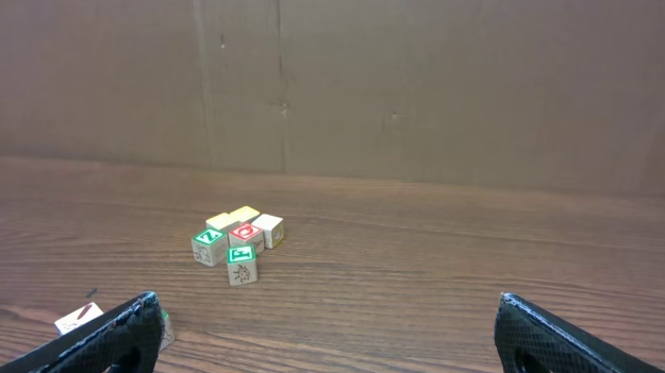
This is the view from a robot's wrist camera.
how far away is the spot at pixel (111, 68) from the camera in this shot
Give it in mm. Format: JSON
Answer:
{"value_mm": 628}
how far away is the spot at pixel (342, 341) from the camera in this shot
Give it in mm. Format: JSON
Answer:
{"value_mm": 311}
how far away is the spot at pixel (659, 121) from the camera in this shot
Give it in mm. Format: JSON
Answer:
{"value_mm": 542}
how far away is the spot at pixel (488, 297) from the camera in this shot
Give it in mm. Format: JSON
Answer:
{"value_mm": 366}
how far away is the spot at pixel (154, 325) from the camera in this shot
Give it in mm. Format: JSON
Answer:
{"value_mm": 90}
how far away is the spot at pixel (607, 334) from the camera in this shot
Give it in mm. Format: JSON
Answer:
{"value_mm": 323}
